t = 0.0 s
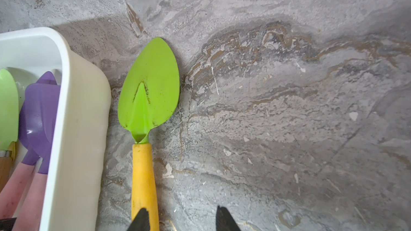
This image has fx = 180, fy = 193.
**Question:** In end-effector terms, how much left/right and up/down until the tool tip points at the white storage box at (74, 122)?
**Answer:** 9.2 cm left, then 1.4 cm up

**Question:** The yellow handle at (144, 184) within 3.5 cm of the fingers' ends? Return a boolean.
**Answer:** False

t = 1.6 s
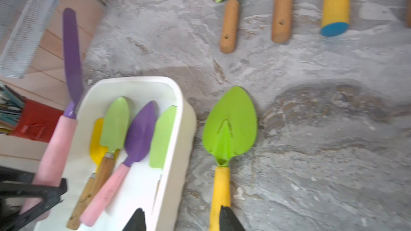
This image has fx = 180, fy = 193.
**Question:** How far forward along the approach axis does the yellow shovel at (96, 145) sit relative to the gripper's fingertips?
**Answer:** About 23.2 cm

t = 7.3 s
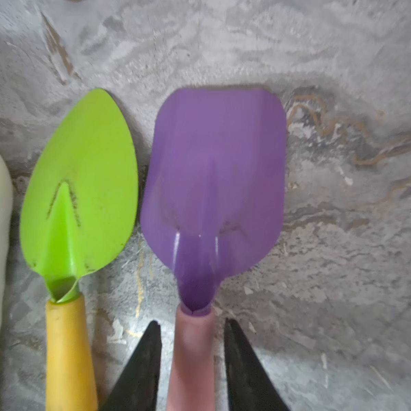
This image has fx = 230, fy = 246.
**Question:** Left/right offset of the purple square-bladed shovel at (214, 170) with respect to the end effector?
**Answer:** 0.7 cm right

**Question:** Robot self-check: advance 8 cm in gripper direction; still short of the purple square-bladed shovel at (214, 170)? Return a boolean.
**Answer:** False

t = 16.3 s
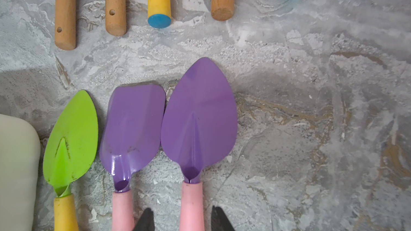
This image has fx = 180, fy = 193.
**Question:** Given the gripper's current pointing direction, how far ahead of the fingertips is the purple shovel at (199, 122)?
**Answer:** About 7.5 cm

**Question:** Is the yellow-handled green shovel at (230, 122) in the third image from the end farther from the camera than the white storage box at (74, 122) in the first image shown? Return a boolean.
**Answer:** True

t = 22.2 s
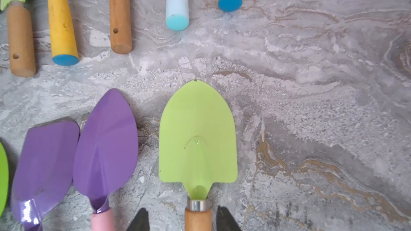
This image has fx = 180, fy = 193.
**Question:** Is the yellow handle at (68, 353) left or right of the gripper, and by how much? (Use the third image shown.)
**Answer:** 6.1 cm left

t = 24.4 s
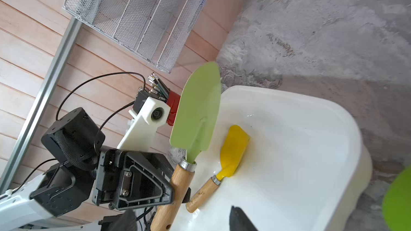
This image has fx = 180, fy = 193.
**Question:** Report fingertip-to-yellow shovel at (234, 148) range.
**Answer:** About 25.9 cm

